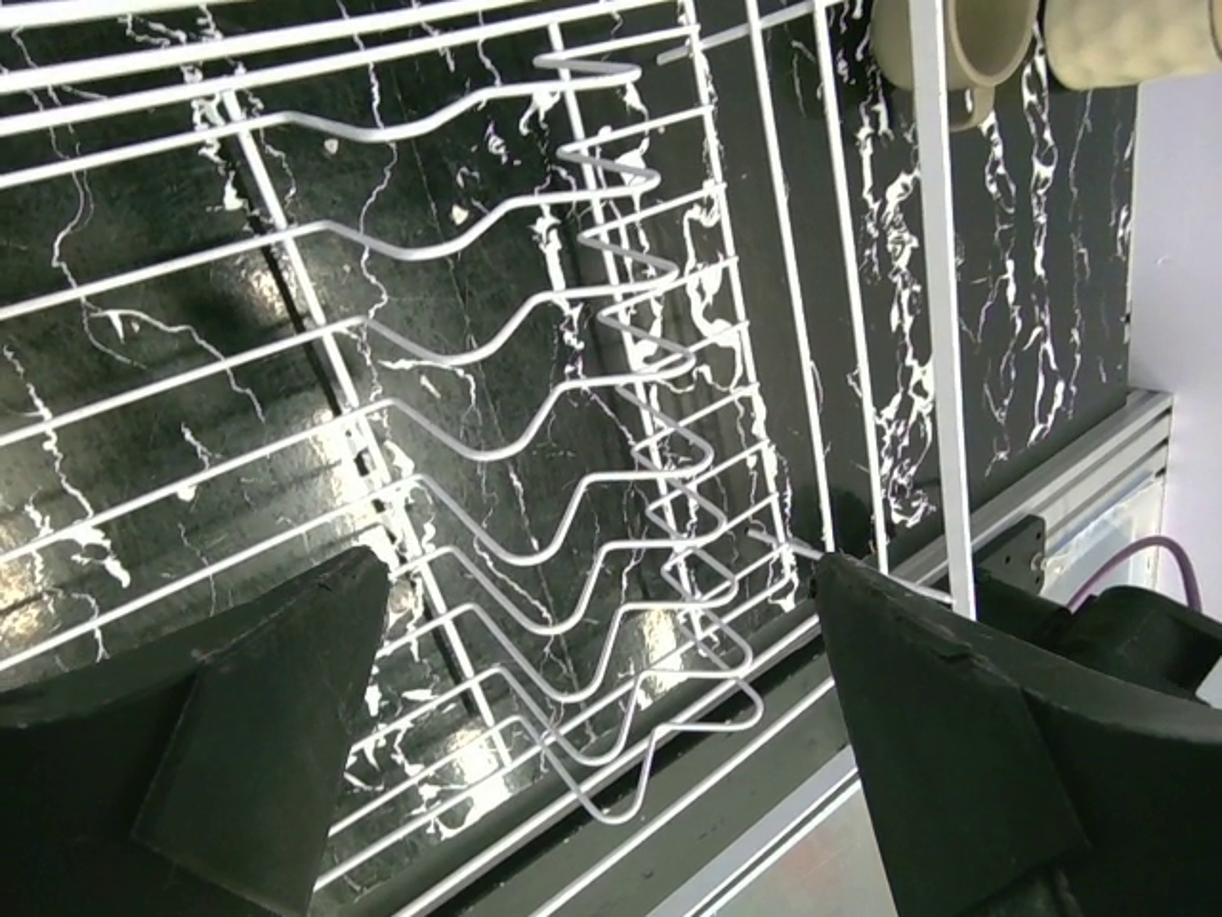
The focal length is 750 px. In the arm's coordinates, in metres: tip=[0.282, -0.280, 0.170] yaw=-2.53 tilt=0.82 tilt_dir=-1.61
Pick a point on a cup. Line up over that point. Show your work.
Cup: pixel (990, 33)
Where the gripper would land: (374, 427)
Gap right in the image ≈ 0.290 m
Gap up in the image ≈ 0.174 m
Image right, in the arm's axes = (cos(yaw), sin(yaw)) = (cos(-2.53), sin(-2.53)) = (-0.819, -0.574)
Image up, in the arm's axes = (-sin(yaw), cos(yaw)) = (0.574, -0.819)
Move = gap right × image right + gap up × image up = 0.290 × (-0.819, -0.574) + 0.174 × (0.574, -0.819) = (-0.138, -0.309) m
New position = tip + move = (0.282, -0.280) + (-0.138, -0.309) = (0.144, -0.589) m
Distance to move = √((-0.138)² + (-0.309)²) = 0.338 m
Lined up already (within 0.02 m)? 0.338 ≥ 0.02, so no
